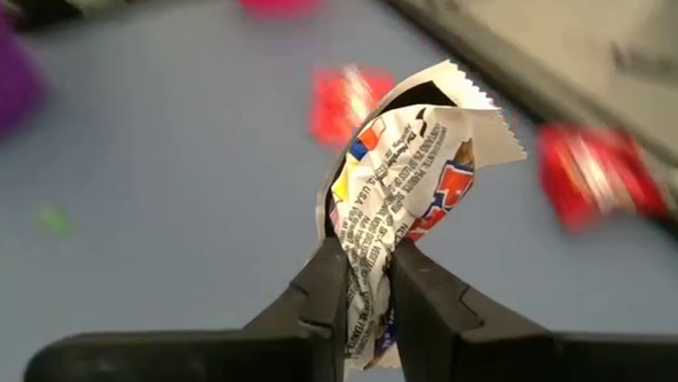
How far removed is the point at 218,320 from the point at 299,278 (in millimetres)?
172

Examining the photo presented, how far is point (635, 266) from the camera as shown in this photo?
0.231 metres

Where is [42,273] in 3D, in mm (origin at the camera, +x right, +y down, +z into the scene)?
(-202, 56, 248)

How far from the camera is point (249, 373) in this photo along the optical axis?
3.5cm

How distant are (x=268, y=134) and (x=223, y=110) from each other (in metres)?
0.055

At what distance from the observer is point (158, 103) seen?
34.3 centimetres

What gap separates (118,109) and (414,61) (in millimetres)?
284

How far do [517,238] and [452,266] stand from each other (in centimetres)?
5.0

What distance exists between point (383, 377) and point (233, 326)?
9.3cm

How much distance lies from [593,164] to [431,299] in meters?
0.226

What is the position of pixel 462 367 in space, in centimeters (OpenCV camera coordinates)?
(1.9, 2.8, 5.9)

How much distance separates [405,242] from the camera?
0.328 ft

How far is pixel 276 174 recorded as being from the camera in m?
0.288

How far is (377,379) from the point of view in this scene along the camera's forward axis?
0.664ft

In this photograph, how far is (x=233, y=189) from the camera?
0.282 meters

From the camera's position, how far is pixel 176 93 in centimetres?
35.0

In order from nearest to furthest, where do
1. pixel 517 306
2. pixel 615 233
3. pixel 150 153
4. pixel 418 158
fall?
pixel 418 158 → pixel 517 306 → pixel 615 233 → pixel 150 153

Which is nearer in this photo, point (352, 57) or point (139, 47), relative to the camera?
point (352, 57)

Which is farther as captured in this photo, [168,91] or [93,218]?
[168,91]

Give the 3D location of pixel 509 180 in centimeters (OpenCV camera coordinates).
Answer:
(12.6, -0.8, 27.4)

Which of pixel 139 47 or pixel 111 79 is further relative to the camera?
pixel 139 47

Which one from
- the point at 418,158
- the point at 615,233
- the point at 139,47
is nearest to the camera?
the point at 418,158

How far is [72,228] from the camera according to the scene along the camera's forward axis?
10.55 inches
